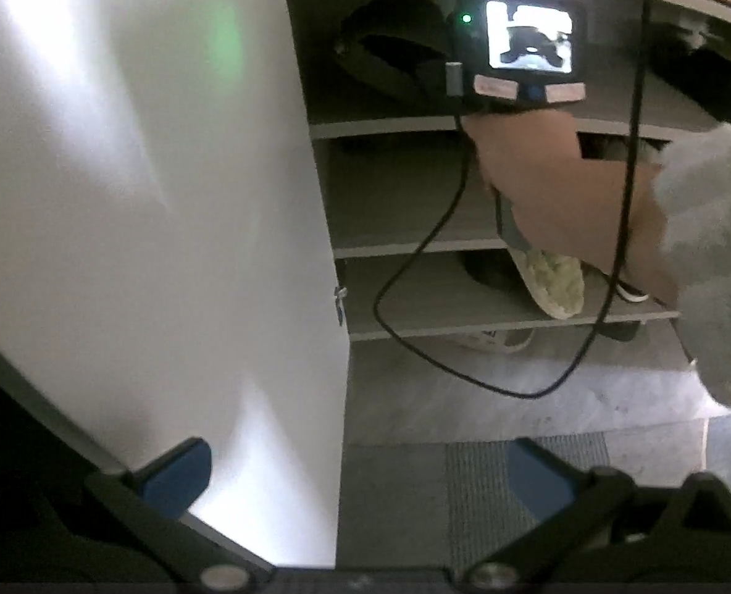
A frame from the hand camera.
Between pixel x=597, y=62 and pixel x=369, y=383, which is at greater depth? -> pixel x=369, y=383
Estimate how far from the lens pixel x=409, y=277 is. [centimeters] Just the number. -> 79.2
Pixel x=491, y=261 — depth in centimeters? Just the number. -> 74.2
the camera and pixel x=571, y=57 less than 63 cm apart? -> Yes
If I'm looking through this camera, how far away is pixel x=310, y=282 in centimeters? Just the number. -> 49.5
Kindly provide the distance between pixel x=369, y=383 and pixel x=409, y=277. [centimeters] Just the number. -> 22.8
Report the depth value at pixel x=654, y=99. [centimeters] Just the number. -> 51.3
